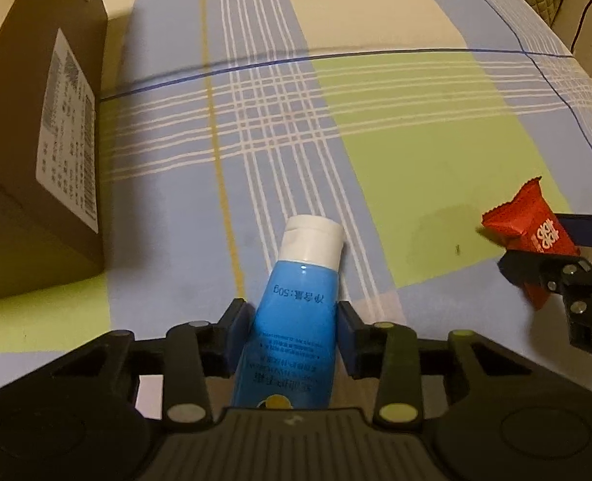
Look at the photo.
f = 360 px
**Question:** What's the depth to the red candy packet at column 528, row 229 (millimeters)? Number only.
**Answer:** 166

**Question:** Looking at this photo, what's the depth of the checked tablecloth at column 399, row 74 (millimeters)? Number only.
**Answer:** 239

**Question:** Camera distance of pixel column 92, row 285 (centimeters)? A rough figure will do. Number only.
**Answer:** 17

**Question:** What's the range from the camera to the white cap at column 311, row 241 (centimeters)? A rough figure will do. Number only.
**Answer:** 15

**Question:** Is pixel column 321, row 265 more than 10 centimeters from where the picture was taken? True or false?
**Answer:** True.

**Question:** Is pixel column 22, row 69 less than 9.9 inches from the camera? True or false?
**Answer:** True.

